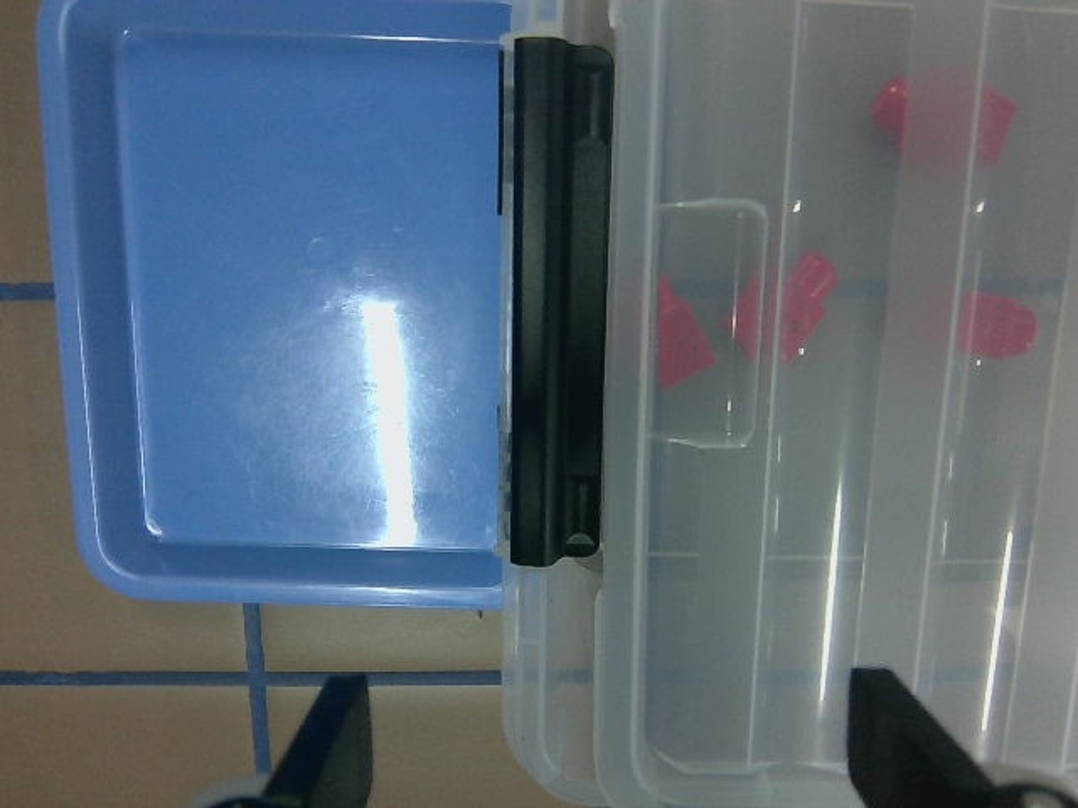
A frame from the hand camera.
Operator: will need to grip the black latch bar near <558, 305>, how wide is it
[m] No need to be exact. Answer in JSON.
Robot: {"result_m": 0.03}
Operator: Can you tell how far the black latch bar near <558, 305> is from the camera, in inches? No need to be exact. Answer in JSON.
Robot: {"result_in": 11}
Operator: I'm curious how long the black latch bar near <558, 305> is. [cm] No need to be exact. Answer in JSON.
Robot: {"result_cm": 18}
